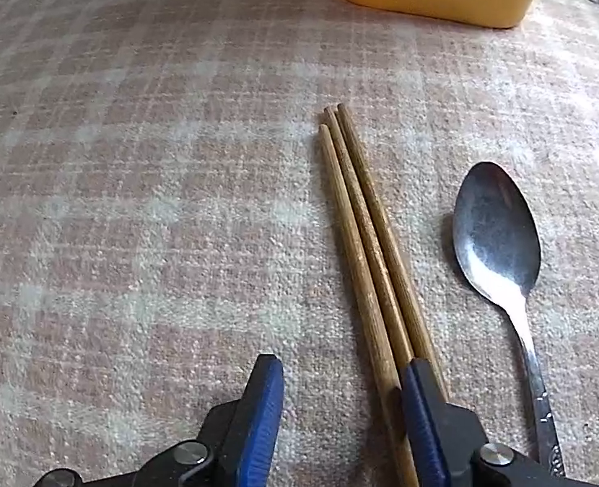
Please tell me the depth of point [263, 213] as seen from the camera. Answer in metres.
0.158 m
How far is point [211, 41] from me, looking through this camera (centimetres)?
20.8 cm
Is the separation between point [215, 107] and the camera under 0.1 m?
no
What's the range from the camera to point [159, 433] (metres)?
0.123 m
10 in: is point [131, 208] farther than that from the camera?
no
